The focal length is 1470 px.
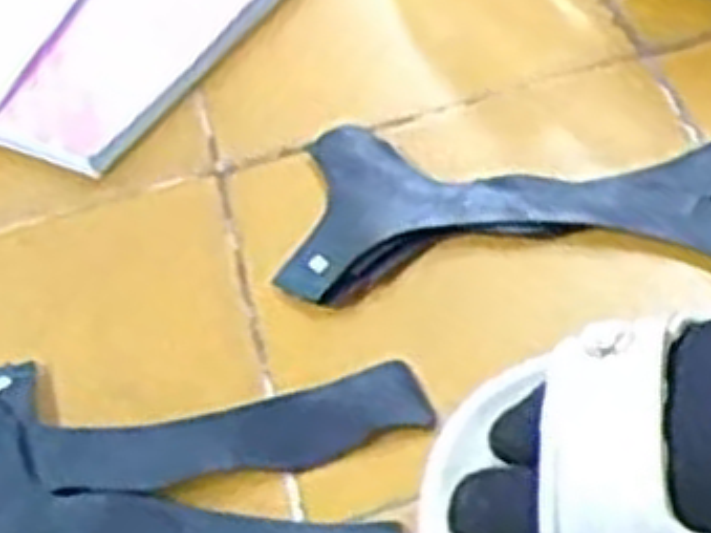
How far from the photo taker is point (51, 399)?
57.4 centimetres

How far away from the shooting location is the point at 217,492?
53.4 cm

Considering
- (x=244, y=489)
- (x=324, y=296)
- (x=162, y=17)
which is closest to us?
(x=244, y=489)

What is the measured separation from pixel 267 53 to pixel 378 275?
168 mm

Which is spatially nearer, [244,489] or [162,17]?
[244,489]

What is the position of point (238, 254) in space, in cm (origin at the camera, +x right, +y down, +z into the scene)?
(-4.8, -0.5, 62.4)

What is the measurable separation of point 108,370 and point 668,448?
247 mm

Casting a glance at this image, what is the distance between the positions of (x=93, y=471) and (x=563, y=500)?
0.625 ft

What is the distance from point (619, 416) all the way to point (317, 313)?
0.174 metres

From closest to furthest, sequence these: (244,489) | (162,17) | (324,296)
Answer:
(244,489)
(324,296)
(162,17)

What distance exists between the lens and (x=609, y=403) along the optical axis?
45.0 centimetres

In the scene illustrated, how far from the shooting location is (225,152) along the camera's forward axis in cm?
66.0

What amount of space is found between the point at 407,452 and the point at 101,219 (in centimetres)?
19.5

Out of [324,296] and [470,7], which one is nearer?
[324,296]

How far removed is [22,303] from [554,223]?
220 mm

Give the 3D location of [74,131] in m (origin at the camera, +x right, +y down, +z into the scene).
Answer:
(-0.124, -0.061, 0.678)

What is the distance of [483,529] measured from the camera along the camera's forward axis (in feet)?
1.498

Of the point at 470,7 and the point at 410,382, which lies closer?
the point at 410,382

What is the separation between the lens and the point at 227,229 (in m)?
0.631

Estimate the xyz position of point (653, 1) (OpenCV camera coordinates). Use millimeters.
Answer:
(142, -127, 686)

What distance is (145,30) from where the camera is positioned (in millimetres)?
713

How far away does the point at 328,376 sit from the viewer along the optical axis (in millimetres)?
560

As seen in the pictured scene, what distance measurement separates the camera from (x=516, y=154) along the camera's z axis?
63.0 cm
